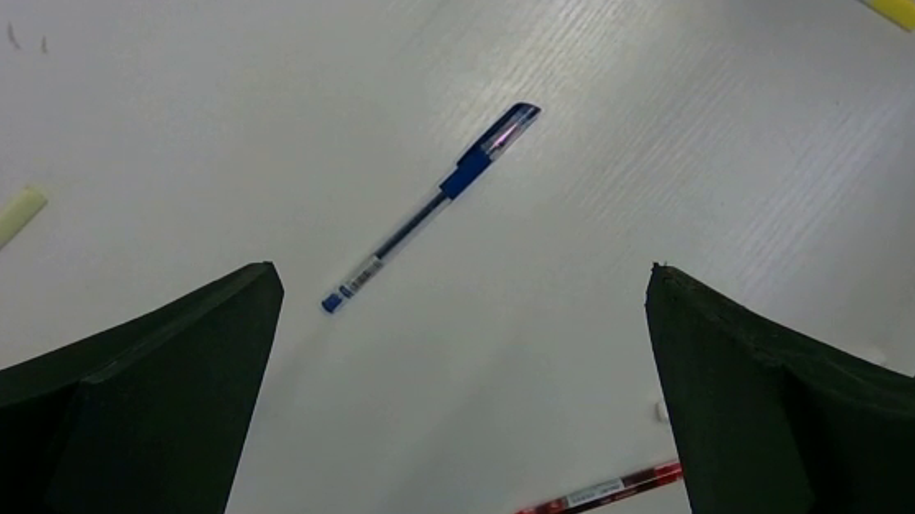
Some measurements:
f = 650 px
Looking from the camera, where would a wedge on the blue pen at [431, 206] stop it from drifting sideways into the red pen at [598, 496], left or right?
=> Right.
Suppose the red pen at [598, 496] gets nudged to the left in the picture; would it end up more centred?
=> Yes.
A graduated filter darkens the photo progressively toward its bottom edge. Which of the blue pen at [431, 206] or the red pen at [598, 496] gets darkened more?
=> The red pen.
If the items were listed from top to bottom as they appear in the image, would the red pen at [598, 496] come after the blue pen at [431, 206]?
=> Yes.
